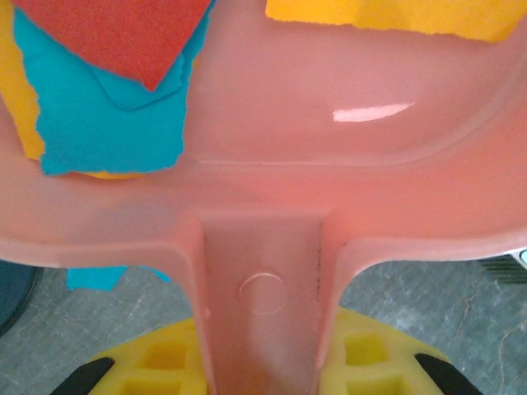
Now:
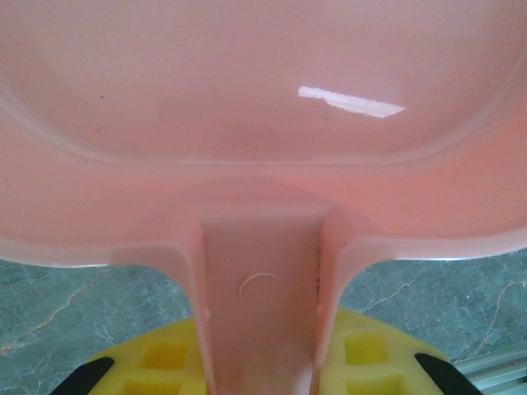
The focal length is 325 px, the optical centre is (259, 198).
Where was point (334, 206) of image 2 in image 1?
moved
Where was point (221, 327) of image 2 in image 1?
moved
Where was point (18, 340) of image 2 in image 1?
out of view
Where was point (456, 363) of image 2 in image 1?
out of view
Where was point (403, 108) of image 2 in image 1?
moved
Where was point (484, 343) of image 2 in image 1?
out of view
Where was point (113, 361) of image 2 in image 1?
on the gripper
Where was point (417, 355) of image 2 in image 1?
on the gripper
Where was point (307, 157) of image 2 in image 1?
moved
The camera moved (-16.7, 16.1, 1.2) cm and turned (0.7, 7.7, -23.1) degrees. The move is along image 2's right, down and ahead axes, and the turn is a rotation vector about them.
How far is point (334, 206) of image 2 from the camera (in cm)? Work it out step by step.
Match in image 1: it moved, so can't triangulate
Estimated depth: about 6.2 cm
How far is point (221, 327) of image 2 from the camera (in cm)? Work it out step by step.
Match in image 1: it moved, so can't triangulate
Estimated depth: about 6.4 cm
